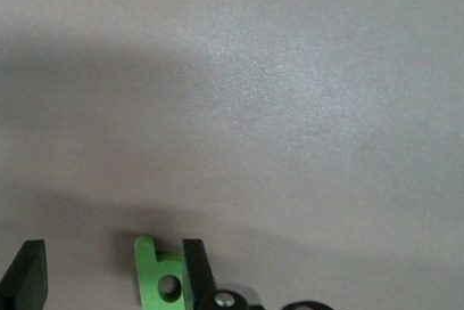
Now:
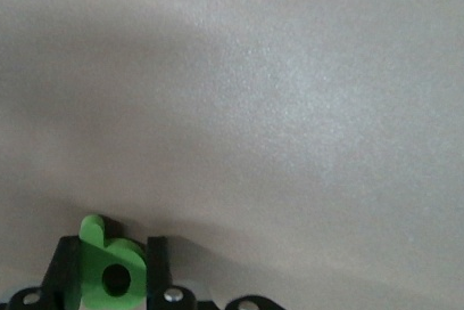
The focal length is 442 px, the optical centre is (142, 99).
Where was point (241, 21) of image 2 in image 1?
[256, 45]
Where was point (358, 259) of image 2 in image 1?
[384, 236]
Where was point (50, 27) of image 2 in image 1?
[95, 71]
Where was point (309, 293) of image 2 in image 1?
[346, 271]
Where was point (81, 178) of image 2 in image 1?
[136, 195]
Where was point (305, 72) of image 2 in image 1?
[316, 81]
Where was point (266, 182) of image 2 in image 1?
[295, 180]
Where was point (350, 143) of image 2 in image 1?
[363, 137]
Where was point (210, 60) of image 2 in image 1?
[234, 82]
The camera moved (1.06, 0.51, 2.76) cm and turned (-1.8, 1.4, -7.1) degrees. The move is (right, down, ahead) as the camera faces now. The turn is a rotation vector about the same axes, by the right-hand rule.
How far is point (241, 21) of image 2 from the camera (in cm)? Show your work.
Match in image 1: (256, 45)
Lens distortion: small
Corrected for the turn = (256, 45) rotated by (1.8, -1.4, 7.1) degrees = (252, 45)
Parallax in y = 45 - 21 = 24 px
Pixels from centre = 45 - 99 = -54 px
Depth = (focal length × move down - pixels from centre × move ahead) / parallax = (442 × 0.51 - (-54) × 2.76) / 24 = (225.42 - (-149.04)) / 24 = 374.46 / 24 = 15.6 cm
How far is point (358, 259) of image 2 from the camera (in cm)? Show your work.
Match in image 1: (384, 236)
Lens distortion: small
Corrected for the turn = (384, 236) rotated by (1.8, -1.4, 7.1) degrees = (350, 247)
Parallax in y = 247 - 259 = -12 px
Pixels from centre = 247 - 99 = 148 px
Depth = (focal length × move down - pixels from centre × move ahead) / parallax = (442 × 0.51 - 148 × 2.76) / (-12) = (225.42 - 408.48) / (-12) = -183.06 / (-12) = 15.3 cm
